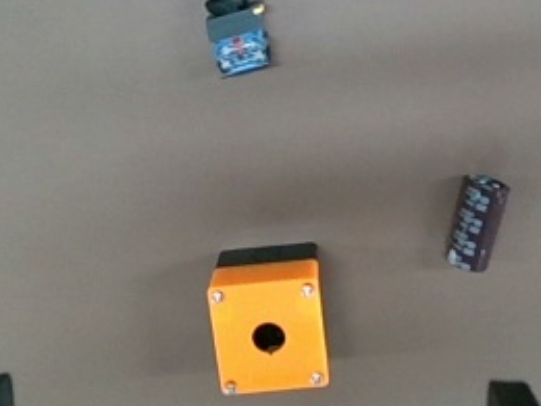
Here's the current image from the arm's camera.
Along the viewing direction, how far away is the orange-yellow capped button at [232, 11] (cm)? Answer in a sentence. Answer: The range from the camera to the orange-yellow capped button at [232, 11] is 50.4 centimeters.
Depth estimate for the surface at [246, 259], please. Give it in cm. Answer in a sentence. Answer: The camera's distance to the surface at [246, 259] comes out to 57.5 centimeters.
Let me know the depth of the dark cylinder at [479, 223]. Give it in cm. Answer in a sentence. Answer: The camera is separated from the dark cylinder at [479, 223] by 54.2 centimeters.
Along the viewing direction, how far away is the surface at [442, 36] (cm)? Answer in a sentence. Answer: The picture puts the surface at [442, 36] at a depth of 52.4 centimeters.
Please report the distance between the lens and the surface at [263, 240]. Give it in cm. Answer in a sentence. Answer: The estimated depth of the surface at [263, 240] from the camera is 58.2 centimeters.
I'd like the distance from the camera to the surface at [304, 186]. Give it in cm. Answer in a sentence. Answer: The surface at [304, 186] is at a depth of 56.6 centimeters.
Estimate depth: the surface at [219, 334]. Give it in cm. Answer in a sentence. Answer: The surface at [219, 334] is at a depth of 54.5 centimeters.
